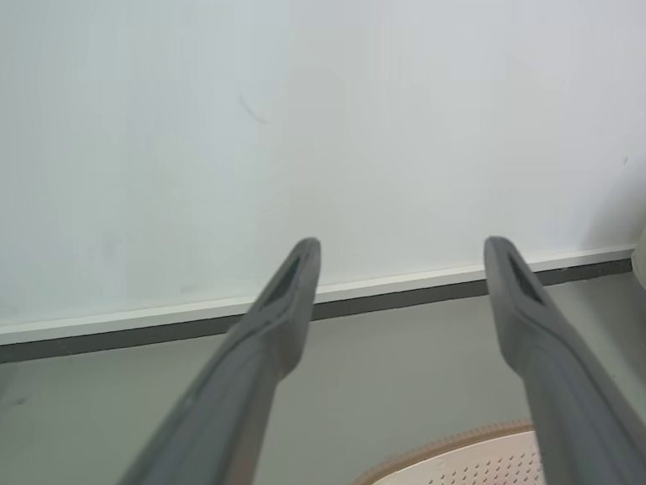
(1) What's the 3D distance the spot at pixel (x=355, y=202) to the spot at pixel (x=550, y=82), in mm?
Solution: 295 mm
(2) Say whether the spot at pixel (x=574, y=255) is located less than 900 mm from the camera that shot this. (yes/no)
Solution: yes
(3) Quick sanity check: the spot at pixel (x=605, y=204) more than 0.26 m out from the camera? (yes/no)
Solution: yes
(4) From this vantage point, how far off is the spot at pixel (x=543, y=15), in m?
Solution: 0.432 m
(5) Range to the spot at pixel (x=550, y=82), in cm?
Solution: 47.8 cm
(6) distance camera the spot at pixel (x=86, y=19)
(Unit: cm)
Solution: 41.7 cm
